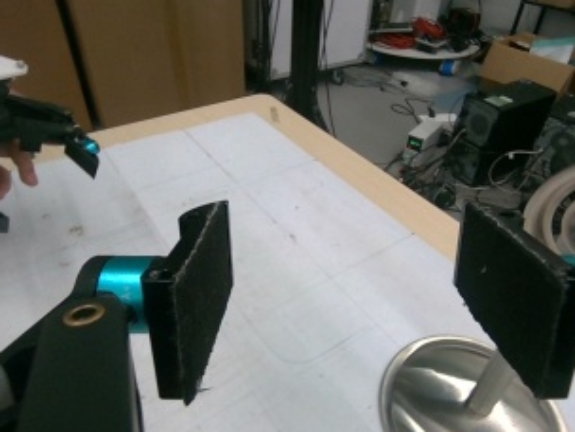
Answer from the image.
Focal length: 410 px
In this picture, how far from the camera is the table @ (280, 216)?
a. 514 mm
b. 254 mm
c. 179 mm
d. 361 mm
a. 514 mm
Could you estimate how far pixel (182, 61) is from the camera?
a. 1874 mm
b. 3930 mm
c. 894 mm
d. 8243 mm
a. 1874 mm
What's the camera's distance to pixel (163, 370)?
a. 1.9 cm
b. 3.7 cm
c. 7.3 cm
c. 7.3 cm
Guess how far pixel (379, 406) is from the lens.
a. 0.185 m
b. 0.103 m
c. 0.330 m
c. 0.330 m
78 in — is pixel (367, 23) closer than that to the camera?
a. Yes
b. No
b. No
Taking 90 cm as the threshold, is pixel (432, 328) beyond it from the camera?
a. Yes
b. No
b. No
